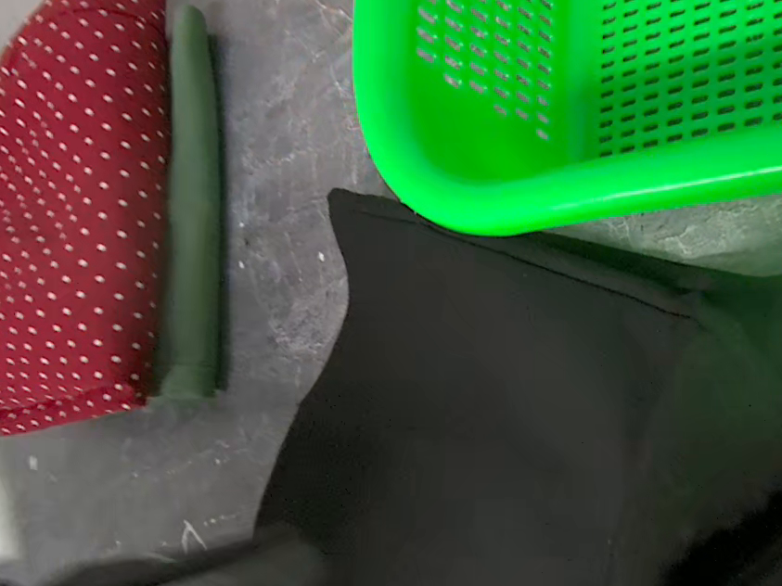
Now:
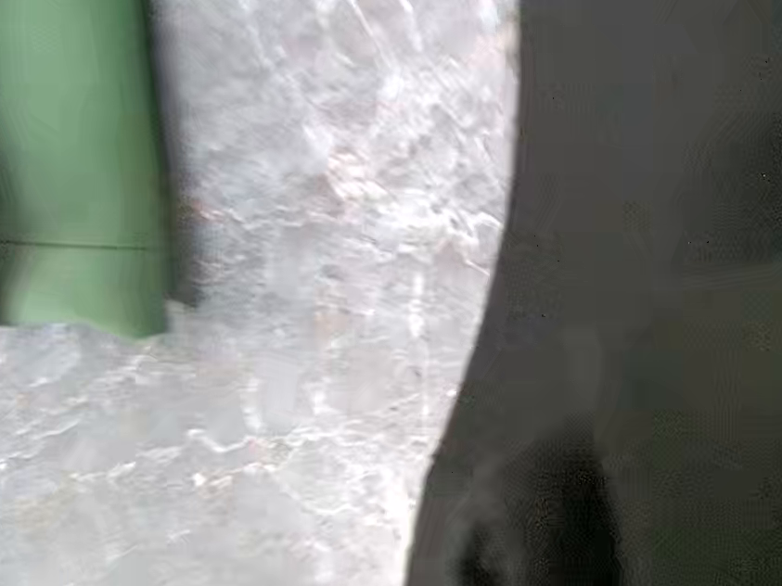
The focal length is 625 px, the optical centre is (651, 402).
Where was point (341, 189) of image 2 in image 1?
[278, 340]
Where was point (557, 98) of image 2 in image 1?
[340, 304]
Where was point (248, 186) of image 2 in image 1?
[248, 343]
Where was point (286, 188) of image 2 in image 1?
[260, 341]
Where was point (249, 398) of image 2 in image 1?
[240, 423]
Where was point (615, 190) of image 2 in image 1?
[355, 331]
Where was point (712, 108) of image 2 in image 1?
[377, 304]
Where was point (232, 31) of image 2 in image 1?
[248, 290]
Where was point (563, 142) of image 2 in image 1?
[341, 317]
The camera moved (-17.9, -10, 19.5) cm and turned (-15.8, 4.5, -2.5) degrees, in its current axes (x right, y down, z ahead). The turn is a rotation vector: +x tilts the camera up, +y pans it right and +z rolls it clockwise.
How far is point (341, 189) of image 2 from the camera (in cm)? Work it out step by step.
Same point in image 1: (278, 340)
Lens distortion: small, but non-square pixels can throw off triangulation
Depth by eye ≈ 13.0 cm
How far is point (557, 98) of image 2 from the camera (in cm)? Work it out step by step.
Same point in image 1: (340, 304)
Lens distortion: small, but non-square pixels can throw off triangulation
Depth by eye ≈ 11.2 cm
